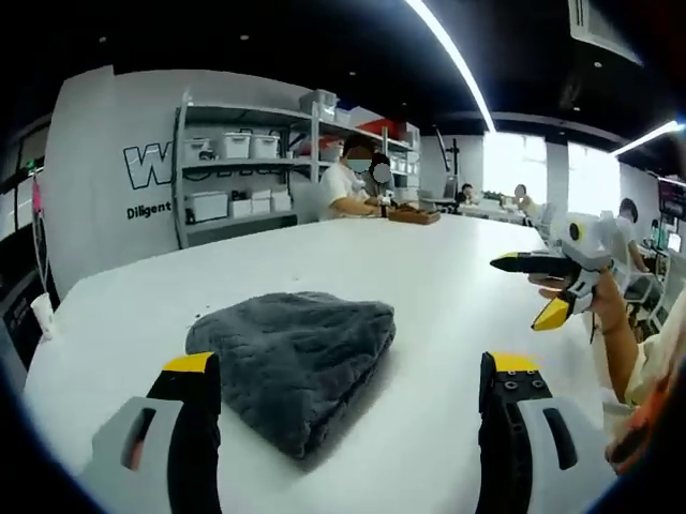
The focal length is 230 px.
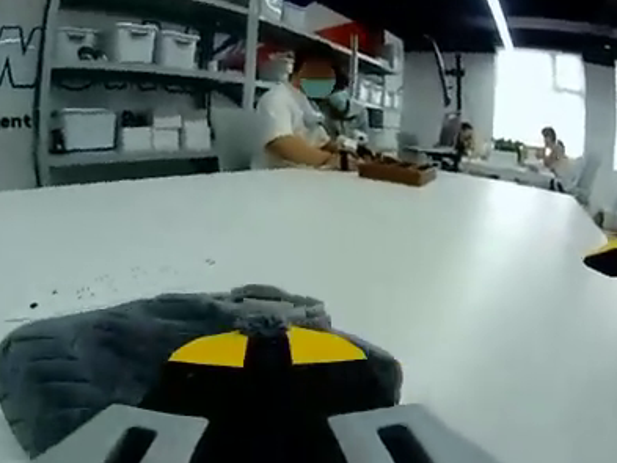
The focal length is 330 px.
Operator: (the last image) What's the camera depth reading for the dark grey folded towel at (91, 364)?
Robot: approx. 127mm
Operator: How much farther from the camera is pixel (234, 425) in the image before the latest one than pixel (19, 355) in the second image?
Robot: 40mm
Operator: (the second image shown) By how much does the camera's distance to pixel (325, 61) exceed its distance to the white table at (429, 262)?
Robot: approx. 999mm
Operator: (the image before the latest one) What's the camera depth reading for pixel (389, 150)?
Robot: approx. 4189mm
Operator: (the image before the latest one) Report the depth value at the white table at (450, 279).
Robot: approx. 482mm
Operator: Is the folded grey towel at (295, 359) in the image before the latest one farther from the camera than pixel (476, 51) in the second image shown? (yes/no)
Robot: no
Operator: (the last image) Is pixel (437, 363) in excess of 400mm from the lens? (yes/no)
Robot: no
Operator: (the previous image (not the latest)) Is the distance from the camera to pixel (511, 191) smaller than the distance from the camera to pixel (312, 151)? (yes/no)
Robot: no
